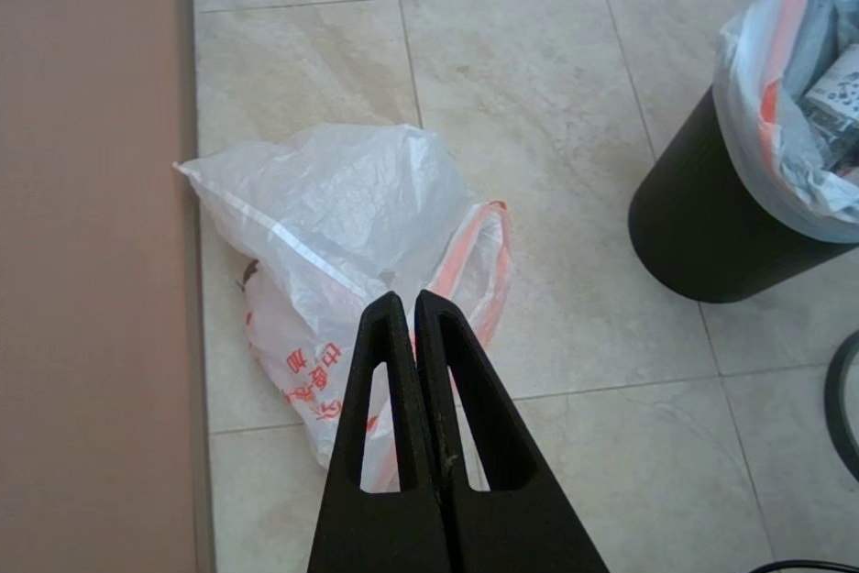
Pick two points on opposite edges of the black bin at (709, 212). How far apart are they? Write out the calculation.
True size: about 18.5 cm
Endpoints: (658, 159), (778, 282)
Apparent size = sqrt((778 - 658)^2 + (282 - 159)^2) = 172 px
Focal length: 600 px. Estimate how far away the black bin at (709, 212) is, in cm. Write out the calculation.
Distance = focal length * true size / apparent size = 600 * 18.5 / 172 = 64.5 cm
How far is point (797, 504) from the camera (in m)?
0.663
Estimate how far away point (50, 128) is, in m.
0.421
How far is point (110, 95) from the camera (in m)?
0.526
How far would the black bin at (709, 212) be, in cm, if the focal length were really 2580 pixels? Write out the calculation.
Distance = focal length * true size / apparent size = 2580 * 18.5 / 172 = 277.5 cm
